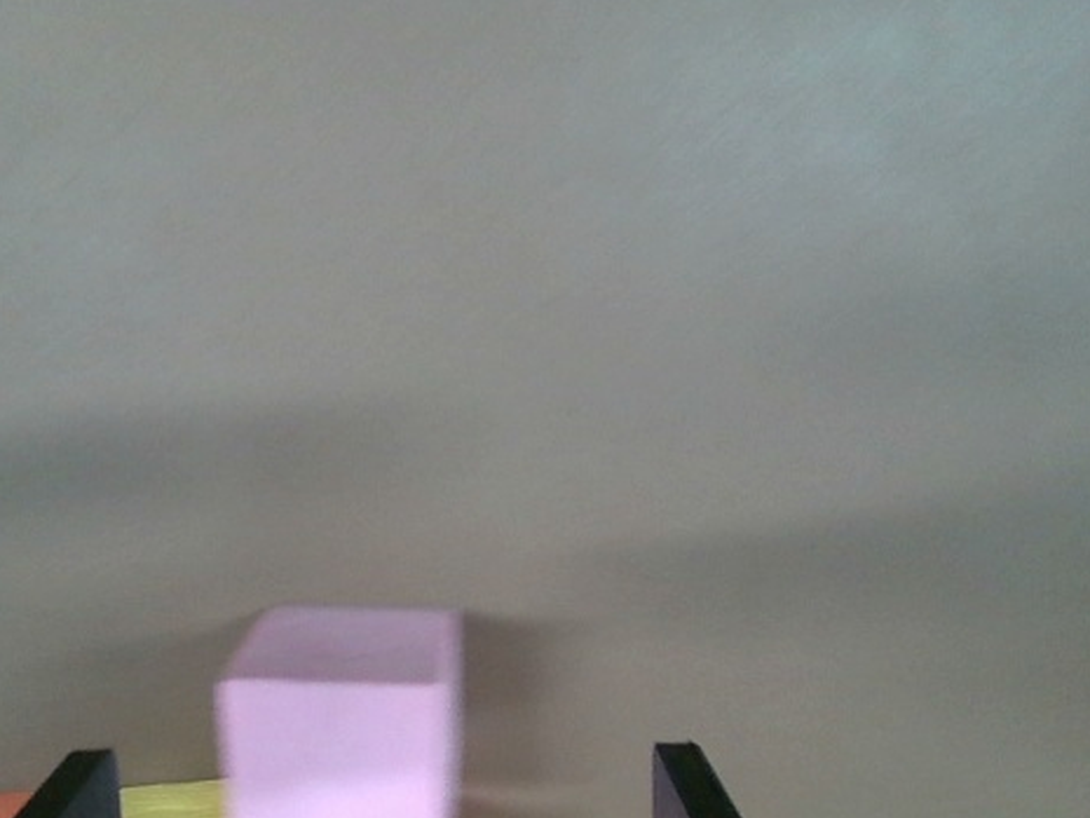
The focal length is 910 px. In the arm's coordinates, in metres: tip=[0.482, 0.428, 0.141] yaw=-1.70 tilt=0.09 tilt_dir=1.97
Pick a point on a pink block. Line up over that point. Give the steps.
Pink block: pixel (336, 699)
Where the gripper would land: (444, 537)
Offset right in the picture ~ -0.026 m
Offset up in the picture ~ -0.029 m
Picture right, in the arm's axes = (cos(yaw), sin(yaw)) = (cos(-1.70), sin(-1.70)) = (-0.129, -0.992)
Picture up, in the arm's axes = (-sin(yaw), cos(yaw)) = (0.992, -0.129)
Move = offset right * picture right + offset up * picture up = -0.026 * (-0.129, -0.992) + (-0.029) * (0.992, -0.129) = (-0.025, 0.030) m
Target = tip + move = (0.482, 0.428) + (-0.025, 0.030) = (0.457, 0.458) m
Distance to move = sqrt((-0.025)**2 + 0.030**2) = 0.039 m
Lined up before the move (within 0.02 m)? 0.039 >= 0.02, so no
